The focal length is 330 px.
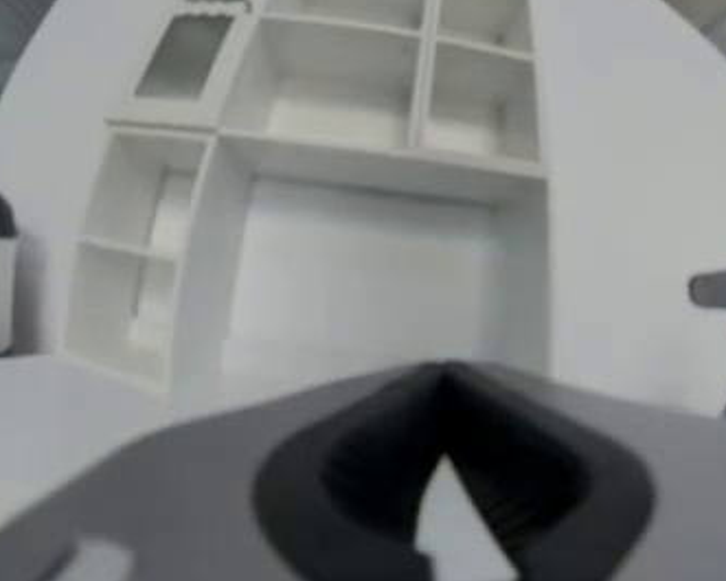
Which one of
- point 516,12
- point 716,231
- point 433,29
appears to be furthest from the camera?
point 716,231

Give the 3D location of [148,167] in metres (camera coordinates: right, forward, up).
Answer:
(-0.554, 0.755, 0.274)

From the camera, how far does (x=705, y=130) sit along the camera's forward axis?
788 mm

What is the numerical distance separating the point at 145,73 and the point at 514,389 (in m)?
0.885

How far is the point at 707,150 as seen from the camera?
0.787m

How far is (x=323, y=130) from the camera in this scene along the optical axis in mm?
825

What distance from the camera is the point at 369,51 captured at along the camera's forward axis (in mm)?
666

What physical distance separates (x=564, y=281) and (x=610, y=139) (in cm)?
53.0

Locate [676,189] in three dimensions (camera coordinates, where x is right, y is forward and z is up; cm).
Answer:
(108.5, 78.9, 29.3)

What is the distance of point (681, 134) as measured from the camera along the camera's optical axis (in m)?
0.790

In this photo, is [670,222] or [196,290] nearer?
[196,290]

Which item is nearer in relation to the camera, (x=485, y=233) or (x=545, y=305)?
(x=545, y=305)

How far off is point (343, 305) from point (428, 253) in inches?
9.69

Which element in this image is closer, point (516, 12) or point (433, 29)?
point (433, 29)

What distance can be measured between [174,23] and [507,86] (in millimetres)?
866

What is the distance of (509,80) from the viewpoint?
661mm

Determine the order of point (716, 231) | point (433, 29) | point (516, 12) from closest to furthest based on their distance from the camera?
1. point (433, 29)
2. point (516, 12)
3. point (716, 231)

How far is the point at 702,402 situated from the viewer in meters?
0.784

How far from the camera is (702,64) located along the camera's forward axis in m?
0.793

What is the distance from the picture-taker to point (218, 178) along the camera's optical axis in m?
0.640

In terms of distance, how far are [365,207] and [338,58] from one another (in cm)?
39.6

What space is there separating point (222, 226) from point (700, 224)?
1499 millimetres

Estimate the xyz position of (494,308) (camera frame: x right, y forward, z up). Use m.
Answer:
(0.329, 0.808, -0.055)
